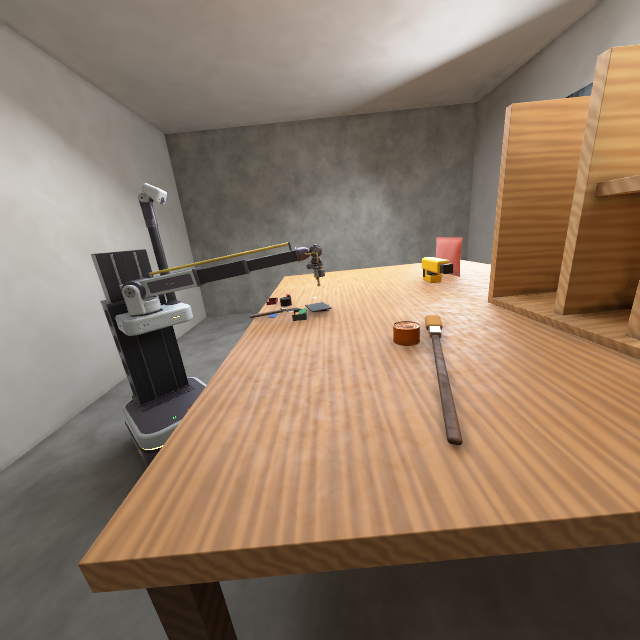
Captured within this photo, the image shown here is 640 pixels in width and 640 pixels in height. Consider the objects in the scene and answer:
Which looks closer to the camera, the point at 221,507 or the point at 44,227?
the point at 221,507

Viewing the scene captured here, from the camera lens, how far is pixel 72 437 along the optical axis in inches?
72.98

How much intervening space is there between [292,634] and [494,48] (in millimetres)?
4514

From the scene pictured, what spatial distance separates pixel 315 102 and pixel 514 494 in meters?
4.269

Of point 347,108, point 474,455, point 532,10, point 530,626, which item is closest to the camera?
point 474,455

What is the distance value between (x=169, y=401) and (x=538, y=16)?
14.017 ft

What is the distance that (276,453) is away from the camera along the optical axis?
0.508 m

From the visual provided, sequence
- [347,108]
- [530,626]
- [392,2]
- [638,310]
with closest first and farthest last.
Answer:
[638,310], [530,626], [392,2], [347,108]

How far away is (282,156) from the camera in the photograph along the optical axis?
3991mm

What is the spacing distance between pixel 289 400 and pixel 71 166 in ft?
9.932

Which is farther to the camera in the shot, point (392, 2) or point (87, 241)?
point (87, 241)

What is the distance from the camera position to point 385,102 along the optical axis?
357.9 centimetres

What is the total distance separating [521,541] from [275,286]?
4420 mm

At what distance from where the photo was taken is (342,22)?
215.0 centimetres

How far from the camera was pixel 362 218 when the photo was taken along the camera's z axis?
4.277 metres

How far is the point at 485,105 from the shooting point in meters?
3.688

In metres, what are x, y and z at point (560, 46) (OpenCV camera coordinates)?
(2.312, -2.629, 2.568)

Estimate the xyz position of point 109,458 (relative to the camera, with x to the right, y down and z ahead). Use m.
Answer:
(-1.282, 0.843, 1.626)

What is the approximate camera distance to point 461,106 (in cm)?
385.7

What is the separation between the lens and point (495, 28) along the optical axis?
2.392 m

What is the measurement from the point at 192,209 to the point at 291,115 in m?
2.000

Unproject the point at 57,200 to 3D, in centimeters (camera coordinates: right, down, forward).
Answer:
(-209.8, -95.5, 213.4)

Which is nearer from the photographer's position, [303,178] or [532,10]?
[532,10]
